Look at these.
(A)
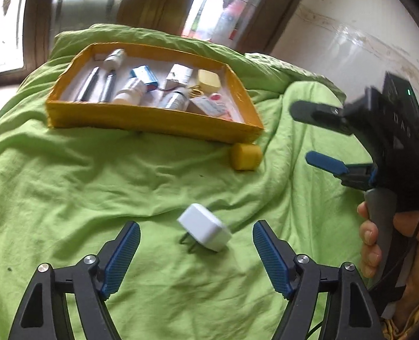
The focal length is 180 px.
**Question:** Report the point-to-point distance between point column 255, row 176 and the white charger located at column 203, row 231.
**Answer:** 14.3 cm

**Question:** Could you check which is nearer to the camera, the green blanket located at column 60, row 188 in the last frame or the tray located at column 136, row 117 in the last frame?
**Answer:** The green blanket

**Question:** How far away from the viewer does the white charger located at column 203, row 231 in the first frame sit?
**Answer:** 13.6 cm

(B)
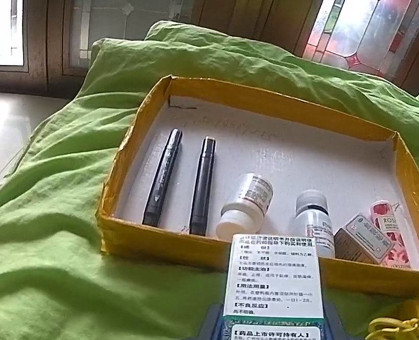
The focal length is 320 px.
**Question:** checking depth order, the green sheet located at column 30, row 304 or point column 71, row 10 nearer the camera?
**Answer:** The green sheet located at column 30, row 304

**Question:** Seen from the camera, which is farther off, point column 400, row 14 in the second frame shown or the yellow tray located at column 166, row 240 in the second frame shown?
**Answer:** Point column 400, row 14 in the second frame shown

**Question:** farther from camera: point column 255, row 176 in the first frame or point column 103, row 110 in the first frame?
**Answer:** Point column 255, row 176 in the first frame

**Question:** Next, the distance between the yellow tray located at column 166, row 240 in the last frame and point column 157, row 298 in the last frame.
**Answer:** 4.1 cm

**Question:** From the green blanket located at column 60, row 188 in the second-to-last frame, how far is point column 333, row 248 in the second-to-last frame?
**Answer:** 32.6 cm

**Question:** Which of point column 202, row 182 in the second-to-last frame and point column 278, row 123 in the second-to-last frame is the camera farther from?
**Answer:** Point column 278, row 123 in the second-to-last frame

